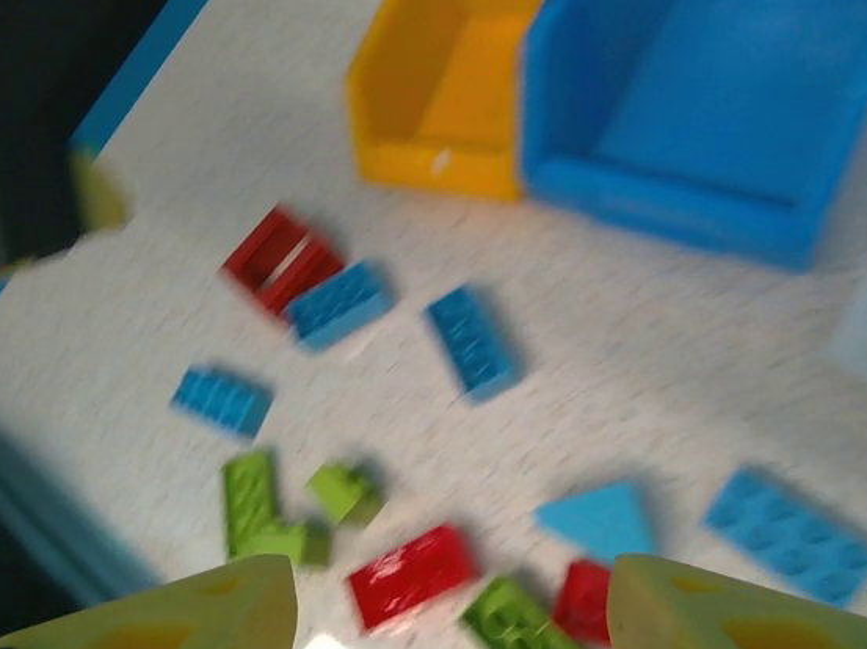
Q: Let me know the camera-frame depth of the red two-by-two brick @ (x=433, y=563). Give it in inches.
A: Around 12in
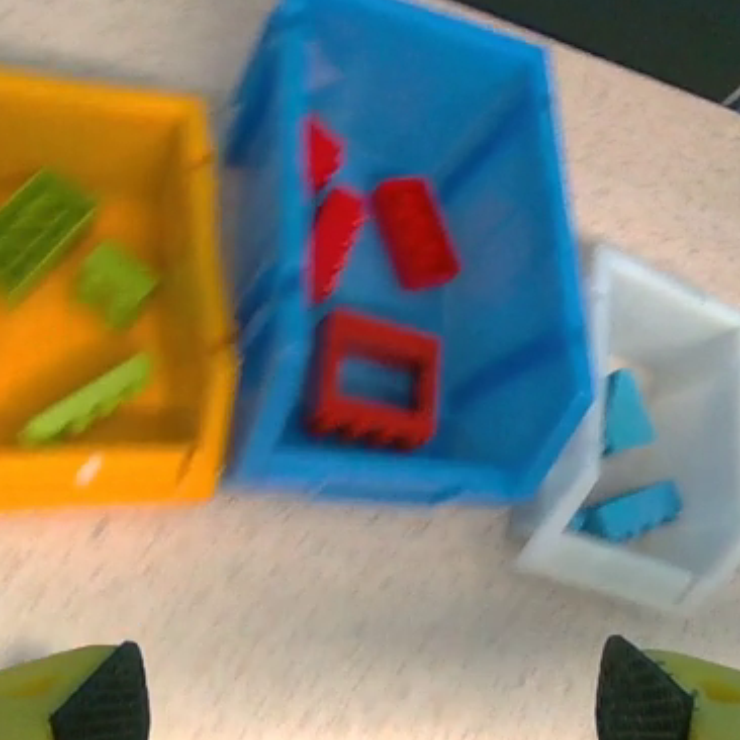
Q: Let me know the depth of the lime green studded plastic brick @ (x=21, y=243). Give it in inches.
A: Around 14in
